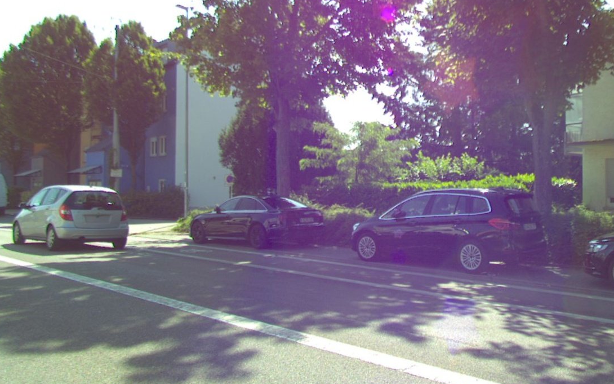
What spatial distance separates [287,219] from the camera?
49.6 feet

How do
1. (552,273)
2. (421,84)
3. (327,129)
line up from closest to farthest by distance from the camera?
(552,273) → (327,129) → (421,84)

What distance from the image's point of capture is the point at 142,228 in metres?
13.7

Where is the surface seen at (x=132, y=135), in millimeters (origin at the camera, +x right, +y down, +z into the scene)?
(-9864, -3216, 34241)

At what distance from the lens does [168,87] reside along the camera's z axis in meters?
36.8

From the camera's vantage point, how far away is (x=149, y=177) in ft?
127

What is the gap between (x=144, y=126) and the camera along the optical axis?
34.3 m

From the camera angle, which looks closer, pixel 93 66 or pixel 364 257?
pixel 364 257

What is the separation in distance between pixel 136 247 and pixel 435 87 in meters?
27.9

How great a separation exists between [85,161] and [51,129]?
4.32 m

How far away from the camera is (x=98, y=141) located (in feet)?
144

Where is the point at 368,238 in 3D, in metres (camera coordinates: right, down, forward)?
(1.39, 1.01, 12.59)

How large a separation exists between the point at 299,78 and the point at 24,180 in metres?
44.8

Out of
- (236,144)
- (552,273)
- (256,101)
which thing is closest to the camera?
(552,273)

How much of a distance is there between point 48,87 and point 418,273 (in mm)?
39406

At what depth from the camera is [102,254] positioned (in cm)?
1415

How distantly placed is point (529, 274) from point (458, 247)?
4.71ft

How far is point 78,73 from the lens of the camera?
133 ft

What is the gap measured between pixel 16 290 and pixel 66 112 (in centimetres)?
3644

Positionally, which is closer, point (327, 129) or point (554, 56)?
point (554, 56)

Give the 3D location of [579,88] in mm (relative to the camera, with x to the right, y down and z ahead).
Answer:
(6019, -2229, 11676)

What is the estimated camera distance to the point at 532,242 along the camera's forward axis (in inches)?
406

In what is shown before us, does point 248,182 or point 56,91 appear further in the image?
point 56,91
